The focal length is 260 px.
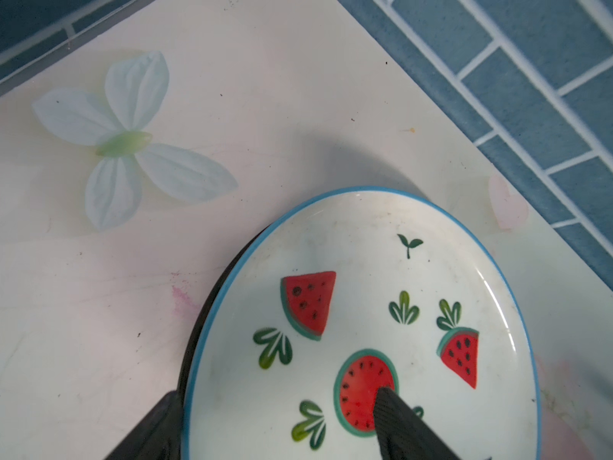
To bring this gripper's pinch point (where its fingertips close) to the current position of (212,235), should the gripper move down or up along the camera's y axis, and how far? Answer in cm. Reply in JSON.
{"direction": "up", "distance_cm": 5.4}

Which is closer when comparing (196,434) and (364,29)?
(196,434)

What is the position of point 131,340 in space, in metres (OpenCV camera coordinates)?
(-0.095, 0.056, 0.126)

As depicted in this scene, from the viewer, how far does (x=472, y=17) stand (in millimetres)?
243

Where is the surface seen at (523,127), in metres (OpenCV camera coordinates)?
(0.200, -0.088, 0.275)

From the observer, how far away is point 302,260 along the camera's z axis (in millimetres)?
151

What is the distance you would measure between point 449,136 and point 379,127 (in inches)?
3.05

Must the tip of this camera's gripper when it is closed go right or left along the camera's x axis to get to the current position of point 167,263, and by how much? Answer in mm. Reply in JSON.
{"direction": "left", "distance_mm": 71}

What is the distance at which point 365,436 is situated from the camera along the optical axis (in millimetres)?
143

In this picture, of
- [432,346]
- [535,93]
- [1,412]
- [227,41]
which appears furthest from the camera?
[535,93]

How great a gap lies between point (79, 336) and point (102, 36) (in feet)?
0.583

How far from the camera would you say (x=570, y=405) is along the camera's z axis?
0.237m

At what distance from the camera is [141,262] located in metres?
0.138

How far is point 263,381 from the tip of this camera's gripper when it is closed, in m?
0.041

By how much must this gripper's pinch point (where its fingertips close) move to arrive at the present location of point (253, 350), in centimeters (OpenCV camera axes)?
(-1.6, 0.0, 3.8)

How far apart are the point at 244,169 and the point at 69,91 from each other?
0.113 m

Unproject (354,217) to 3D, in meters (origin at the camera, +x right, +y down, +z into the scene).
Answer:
(0.029, -0.006, 0.169)

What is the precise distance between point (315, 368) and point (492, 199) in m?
0.232

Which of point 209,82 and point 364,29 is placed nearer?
point 209,82

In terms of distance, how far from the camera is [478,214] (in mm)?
254

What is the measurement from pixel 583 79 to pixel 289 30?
231 millimetres

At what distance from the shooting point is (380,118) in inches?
9.42

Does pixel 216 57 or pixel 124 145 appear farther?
pixel 216 57

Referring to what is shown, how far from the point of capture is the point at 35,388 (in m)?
0.105

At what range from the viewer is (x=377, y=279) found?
0.565 ft

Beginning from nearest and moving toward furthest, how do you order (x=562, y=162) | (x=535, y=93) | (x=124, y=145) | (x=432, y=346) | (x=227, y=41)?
(x=124, y=145)
(x=432, y=346)
(x=227, y=41)
(x=535, y=93)
(x=562, y=162)
